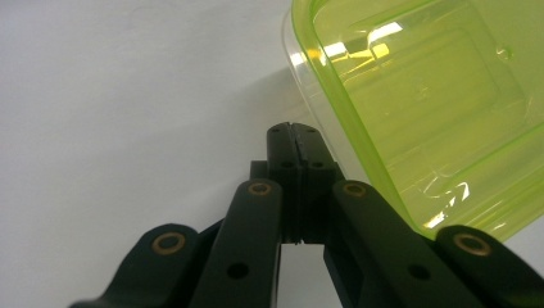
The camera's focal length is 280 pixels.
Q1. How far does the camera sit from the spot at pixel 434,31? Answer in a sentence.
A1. It's about 162 millimetres away.

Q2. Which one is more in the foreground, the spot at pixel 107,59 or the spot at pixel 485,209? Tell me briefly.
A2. The spot at pixel 107,59, it seems.

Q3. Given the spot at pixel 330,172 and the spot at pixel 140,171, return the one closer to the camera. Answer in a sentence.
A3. It's the spot at pixel 330,172.

